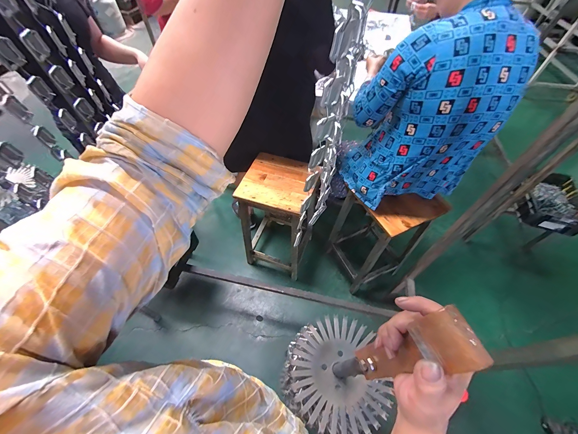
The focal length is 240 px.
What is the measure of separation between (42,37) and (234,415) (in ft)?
2.116

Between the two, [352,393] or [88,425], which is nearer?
[88,425]

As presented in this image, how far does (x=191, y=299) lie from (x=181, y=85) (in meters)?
1.379

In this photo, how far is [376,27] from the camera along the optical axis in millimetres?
1555

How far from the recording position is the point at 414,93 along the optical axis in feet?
2.076

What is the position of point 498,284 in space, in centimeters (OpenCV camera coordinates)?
(117.1, 38.1, 137.0)

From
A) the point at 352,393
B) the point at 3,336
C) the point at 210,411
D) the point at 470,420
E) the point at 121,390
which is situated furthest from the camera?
the point at 470,420

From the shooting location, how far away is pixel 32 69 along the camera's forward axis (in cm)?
41.3

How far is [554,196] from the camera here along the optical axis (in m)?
1.222

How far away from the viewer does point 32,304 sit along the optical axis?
135 mm

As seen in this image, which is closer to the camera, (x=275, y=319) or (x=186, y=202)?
(x=186, y=202)

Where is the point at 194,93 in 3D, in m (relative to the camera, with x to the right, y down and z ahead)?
(-0.072, -0.094, 0.185)

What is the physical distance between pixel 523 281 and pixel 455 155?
1130 mm

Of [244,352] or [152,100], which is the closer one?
[152,100]

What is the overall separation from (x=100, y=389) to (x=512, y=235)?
2.192 metres

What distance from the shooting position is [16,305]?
13.2 cm

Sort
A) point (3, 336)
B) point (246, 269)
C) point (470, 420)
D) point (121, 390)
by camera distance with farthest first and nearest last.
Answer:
point (246, 269)
point (470, 420)
point (121, 390)
point (3, 336)

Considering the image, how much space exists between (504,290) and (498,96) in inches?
46.93

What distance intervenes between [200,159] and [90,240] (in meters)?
0.098

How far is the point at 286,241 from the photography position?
1539 mm

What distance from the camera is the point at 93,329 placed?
15.7 cm

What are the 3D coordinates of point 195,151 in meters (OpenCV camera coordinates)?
(-0.078, -0.054, 0.204)

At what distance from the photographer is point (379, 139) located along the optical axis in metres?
0.844
